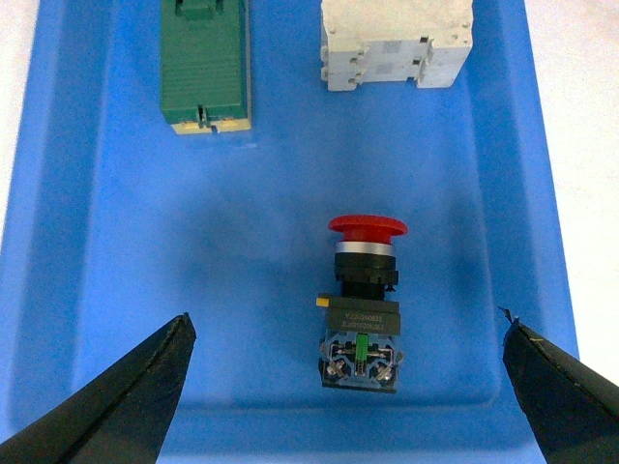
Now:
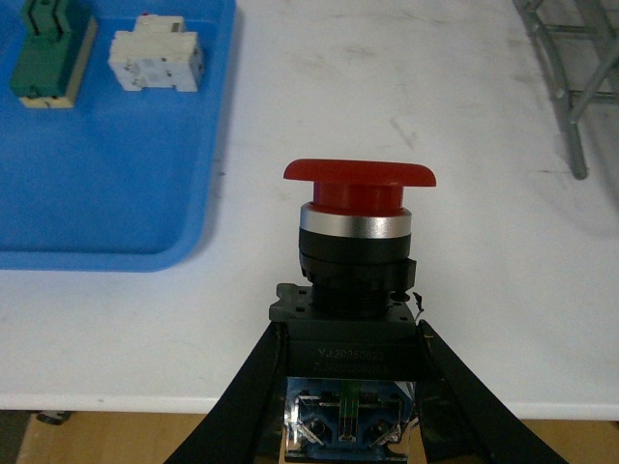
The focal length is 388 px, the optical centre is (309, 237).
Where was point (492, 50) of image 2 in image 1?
out of view
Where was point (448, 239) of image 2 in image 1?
hidden
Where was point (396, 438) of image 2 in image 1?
moved
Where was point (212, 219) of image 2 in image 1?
hidden
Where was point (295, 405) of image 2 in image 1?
moved
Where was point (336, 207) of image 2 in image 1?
moved
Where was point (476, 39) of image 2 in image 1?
out of view
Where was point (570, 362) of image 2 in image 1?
out of view
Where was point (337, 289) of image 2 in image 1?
moved
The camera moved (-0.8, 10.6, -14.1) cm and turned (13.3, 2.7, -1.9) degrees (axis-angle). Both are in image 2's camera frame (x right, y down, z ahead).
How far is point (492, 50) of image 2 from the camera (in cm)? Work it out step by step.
In image 1: out of view, so can't triangulate
Estimated depth ≈ 42.5 cm
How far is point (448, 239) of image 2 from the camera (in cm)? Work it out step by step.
In image 1: hidden, so can't triangulate
Estimated depth ≈ 32.4 cm
